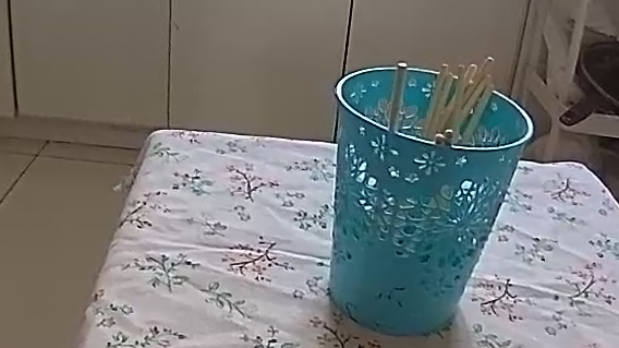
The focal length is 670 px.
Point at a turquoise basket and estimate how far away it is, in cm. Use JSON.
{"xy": [416, 205], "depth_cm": 39.7}
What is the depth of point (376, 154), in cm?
39.8
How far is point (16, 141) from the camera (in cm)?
157.9
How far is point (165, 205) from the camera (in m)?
0.584
